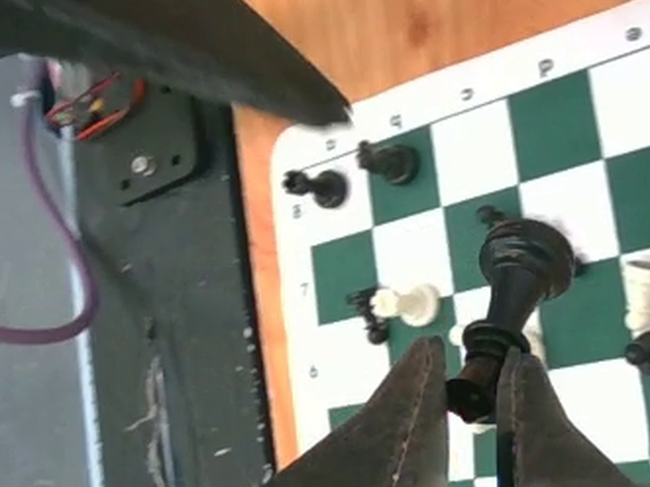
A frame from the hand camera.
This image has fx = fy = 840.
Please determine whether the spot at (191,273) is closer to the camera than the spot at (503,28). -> nope
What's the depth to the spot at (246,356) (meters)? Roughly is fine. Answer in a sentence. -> It's 0.42 m away.
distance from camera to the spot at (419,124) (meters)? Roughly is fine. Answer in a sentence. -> The depth is 0.36 m.
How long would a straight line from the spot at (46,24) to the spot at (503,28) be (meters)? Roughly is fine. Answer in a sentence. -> My estimate is 0.22 m.
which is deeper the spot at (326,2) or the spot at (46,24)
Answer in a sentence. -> The spot at (326,2) is further.
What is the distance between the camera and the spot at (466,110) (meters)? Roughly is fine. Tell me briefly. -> 0.35 m or so.
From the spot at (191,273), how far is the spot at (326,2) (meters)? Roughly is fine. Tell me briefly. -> Roughly 0.15 m.
